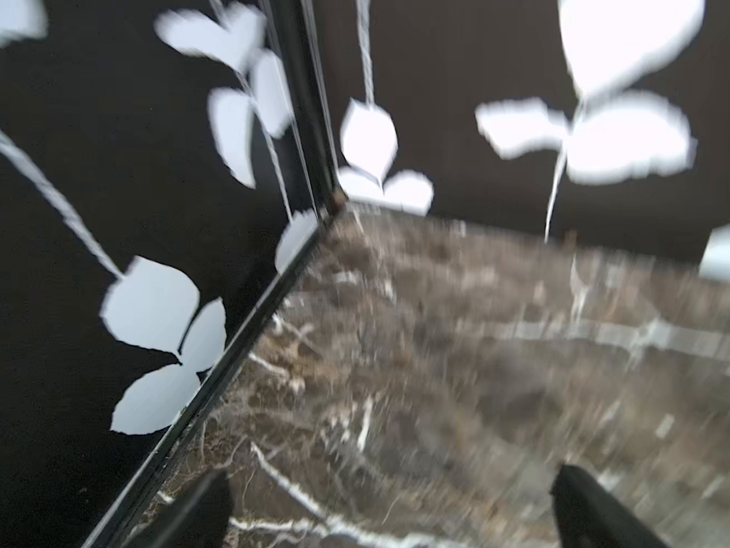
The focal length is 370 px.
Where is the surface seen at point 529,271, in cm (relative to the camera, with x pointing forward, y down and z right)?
(38.1, -0.2, 17.5)

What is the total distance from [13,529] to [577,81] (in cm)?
54.6

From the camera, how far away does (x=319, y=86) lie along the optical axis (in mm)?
431

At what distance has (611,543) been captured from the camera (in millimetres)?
69

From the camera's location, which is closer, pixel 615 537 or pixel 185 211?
pixel 615 537

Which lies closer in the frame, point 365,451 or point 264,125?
point 365,451

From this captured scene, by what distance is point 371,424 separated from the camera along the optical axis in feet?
0.989

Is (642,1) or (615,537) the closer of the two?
(615,537)

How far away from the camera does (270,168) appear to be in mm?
423

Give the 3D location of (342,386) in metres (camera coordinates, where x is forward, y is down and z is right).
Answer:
(0.326, 0.093, -0.019)

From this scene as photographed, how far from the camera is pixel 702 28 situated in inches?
10.56

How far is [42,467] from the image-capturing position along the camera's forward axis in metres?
0.274

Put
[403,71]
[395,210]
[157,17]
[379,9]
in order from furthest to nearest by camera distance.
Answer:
[395,210] > [403,71] > [379,9] > [157,17]

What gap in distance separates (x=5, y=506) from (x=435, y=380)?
0.312 meters

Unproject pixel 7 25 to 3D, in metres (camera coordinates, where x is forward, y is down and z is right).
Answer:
(0.211, -0.126, -0.193)

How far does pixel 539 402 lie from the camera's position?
293mm

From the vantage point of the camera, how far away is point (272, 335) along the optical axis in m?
0.370

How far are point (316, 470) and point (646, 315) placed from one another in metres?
0.322

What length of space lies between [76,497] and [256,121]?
1.121 ft

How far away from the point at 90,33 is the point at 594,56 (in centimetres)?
38.0

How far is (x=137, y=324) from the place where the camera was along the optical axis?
31.6 cm

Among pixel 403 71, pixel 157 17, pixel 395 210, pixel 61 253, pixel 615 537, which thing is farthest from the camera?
pixel 395 210

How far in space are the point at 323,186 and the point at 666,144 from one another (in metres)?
0.380
